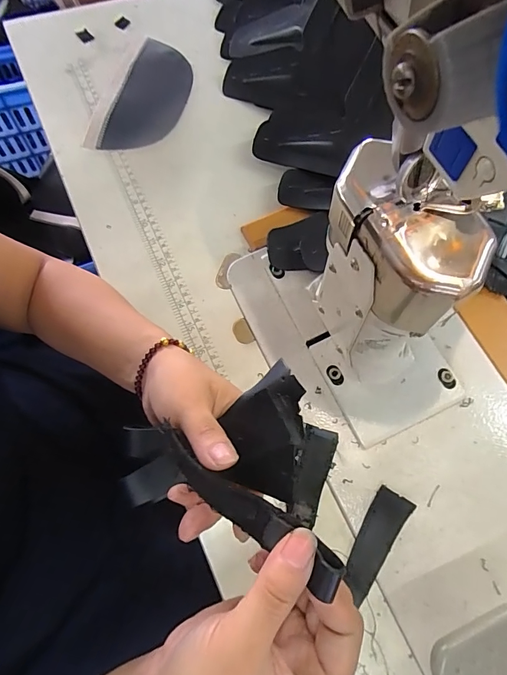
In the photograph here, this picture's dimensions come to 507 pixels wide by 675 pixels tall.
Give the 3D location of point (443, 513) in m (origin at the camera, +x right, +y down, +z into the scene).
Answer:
(0.151, 0.141, 0.319)

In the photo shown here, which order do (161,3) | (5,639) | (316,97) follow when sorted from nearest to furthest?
(5,639)
(316,97)
(161,3)

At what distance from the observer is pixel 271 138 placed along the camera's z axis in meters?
0.43

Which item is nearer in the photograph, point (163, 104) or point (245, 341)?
point (245, 341)

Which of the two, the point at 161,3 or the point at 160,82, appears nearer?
the point at 160,82

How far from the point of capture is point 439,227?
0.20 m

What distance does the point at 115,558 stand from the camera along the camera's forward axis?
39.3 cm

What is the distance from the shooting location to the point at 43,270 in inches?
14.28

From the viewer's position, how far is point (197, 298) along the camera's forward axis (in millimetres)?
388

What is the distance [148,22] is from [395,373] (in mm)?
536

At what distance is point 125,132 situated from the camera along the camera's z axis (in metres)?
0.46

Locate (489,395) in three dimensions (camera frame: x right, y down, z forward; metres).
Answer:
(0.202, 0.050, 0.345)

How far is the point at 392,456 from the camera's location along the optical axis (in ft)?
1.10

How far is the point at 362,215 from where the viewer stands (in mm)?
211

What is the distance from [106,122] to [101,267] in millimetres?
190

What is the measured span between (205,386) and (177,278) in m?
0.18

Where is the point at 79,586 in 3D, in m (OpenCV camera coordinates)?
(-0.165, 0.237, 0.382)

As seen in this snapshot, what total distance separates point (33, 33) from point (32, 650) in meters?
0.67

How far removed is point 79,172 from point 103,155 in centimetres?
3.4

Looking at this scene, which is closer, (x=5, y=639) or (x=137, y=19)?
(x=5, y=639)

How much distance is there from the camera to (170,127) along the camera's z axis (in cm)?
46.5

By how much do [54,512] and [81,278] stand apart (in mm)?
219

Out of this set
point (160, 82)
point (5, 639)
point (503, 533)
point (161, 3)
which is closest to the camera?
point (503, 533)
